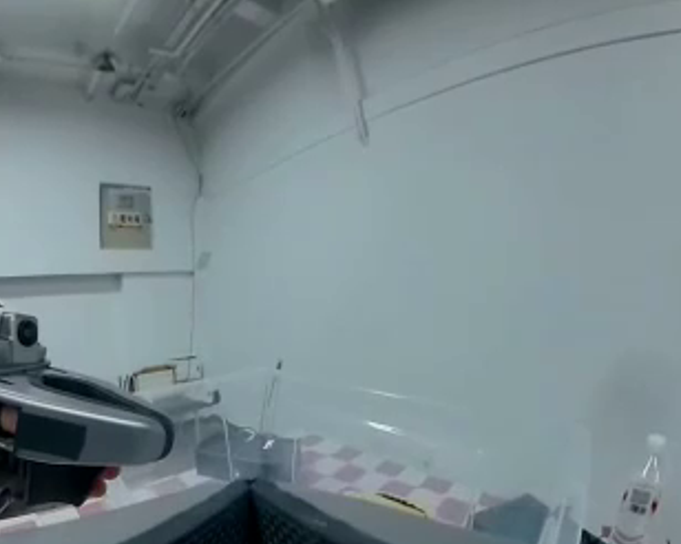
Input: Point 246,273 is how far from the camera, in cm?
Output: 239
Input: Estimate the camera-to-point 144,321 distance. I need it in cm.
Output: 243
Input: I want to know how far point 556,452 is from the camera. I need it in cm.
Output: 122
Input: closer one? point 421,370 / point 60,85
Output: point 421,370
